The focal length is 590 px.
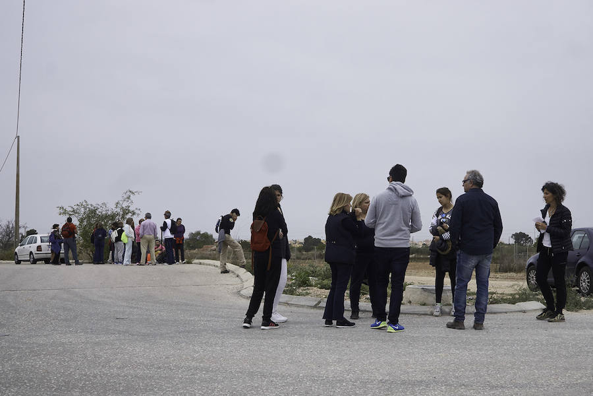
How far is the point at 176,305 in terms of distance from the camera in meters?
9.84

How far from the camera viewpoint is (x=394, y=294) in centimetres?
733

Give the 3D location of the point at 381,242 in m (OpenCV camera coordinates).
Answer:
(1.07, 0.56, 7.44)

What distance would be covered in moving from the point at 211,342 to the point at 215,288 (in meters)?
6.57

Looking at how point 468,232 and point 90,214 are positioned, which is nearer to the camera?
point 468,232

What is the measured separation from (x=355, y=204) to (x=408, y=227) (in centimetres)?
88

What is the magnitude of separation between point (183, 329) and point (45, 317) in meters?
2.46

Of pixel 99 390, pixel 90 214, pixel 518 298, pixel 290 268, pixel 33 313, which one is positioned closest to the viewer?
pixel 99 390

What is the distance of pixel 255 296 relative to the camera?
25.4 feet

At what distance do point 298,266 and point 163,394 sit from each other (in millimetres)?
13711

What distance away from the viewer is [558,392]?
4.29 m

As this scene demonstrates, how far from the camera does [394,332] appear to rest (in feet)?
23.3

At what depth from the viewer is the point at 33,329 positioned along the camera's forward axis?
7.26 m

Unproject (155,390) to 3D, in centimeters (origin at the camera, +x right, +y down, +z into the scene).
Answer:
(-105, 143, 437)

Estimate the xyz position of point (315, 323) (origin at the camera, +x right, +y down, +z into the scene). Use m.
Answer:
(0.26, 1.73, 8.13)

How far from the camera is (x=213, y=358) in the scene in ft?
18.1

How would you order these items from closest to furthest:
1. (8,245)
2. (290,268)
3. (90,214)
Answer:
1. (290,268)
2. (90,214)
3. (8,245)

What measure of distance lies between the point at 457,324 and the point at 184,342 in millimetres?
3387

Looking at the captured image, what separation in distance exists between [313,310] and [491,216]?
3563 millimetres

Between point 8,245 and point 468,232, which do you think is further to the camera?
point 8,245

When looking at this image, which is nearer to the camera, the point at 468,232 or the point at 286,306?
the point at 468,232

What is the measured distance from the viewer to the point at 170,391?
433 cm

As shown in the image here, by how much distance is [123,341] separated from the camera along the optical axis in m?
6.39
